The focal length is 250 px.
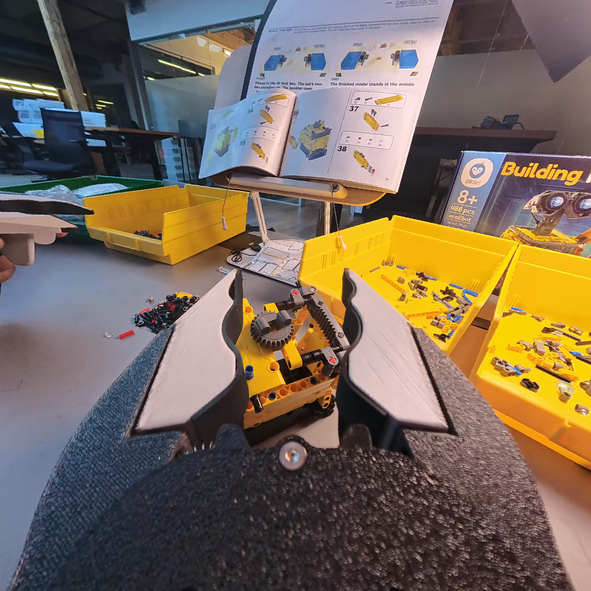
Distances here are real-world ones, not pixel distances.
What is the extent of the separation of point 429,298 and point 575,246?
0.657 ft

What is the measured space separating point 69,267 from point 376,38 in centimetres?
62.5

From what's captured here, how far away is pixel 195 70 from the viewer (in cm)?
464.6

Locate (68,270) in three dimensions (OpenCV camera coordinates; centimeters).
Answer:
(-40.9, -4.6, 44.6)

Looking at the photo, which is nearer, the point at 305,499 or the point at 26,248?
the point at 305,499

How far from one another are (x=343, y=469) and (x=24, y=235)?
38.2cm

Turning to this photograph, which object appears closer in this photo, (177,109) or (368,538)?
(368,538)

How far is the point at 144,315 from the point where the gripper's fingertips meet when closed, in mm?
277

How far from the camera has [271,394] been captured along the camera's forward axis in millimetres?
155

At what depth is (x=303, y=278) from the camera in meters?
0.352

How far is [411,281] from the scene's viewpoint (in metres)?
0.462

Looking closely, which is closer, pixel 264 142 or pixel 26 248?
pixel 26 248

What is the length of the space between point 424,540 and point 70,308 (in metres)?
0.458

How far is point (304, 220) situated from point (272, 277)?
316.8cm

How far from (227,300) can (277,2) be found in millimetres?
586

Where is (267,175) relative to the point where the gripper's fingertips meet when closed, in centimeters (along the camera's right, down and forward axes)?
(-4.8, -18.6, 26.1)

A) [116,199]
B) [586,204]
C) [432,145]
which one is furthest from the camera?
[432,145]

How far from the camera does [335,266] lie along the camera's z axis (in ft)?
1.335

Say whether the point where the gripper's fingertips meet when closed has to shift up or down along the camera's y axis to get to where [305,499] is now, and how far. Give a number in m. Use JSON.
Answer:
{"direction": "down", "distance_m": 0.052}

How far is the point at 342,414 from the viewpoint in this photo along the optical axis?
80mm

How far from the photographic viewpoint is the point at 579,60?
13.71 inches

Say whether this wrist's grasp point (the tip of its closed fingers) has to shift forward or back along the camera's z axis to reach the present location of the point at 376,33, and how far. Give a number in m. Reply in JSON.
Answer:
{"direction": "forward", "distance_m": 0.202}

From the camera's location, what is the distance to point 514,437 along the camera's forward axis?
22.3 cm

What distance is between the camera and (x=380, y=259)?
1.712 feet

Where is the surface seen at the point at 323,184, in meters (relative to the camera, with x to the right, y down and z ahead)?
(0.041, -0.166, 0.369)

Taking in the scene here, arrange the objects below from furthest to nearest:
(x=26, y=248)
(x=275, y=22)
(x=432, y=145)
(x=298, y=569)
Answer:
(x=432, y=145) → (x=275, y=22) → (x=26, y=248) → (x=298, y=569)

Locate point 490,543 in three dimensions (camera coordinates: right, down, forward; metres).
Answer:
(0.032, 0.041, 0.041)
